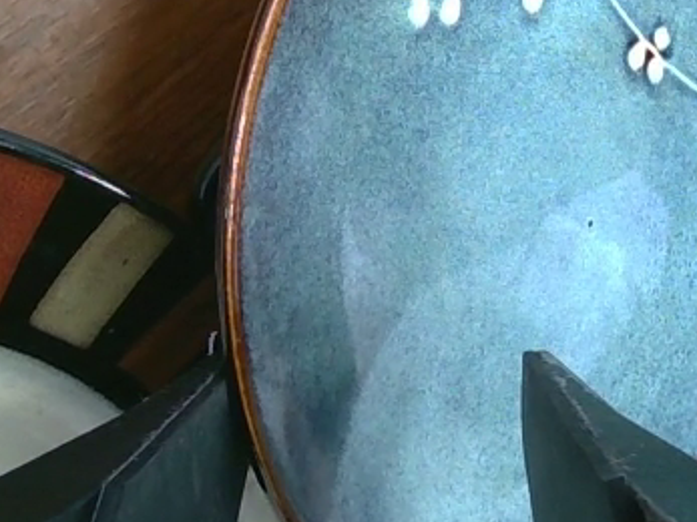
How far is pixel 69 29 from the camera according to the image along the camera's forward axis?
0.168 m

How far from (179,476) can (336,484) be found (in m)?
0.055

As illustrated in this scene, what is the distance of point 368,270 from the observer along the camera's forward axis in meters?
0.159

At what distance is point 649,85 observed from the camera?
21.4 centimetres

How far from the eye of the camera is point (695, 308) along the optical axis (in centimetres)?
24.0

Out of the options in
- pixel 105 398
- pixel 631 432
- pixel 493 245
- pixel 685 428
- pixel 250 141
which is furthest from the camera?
pixel 685 428

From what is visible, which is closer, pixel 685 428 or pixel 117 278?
pixel 117 278

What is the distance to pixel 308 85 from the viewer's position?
13.6 centimetres

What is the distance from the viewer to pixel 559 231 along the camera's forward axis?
0.674 feet

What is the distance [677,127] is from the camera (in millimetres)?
225

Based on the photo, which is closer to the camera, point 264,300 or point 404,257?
point 264,300

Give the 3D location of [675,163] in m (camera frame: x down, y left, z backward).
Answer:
(-0.029, -0.099, -0.227)

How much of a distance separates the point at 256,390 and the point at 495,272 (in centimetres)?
8.1

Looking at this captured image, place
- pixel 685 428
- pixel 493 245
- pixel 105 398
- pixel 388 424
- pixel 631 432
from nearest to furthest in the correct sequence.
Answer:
pixel 631 432 → pixel 105 398 → pixel 388 424 → pixel 493 245 → pixel 685 428

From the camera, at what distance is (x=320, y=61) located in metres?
0.138

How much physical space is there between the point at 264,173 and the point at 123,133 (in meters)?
0.062

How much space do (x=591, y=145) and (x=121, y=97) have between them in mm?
119

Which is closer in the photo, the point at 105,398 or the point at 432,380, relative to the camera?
the point at 105,398

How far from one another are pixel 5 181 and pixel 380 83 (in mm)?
68

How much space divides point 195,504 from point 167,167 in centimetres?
9.6

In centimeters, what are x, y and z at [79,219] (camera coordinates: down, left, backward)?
(-0.7, 4.3, -13.2)

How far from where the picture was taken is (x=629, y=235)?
8.73 inches

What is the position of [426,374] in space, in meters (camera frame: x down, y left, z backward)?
(0.026, -0.018, -0.177)
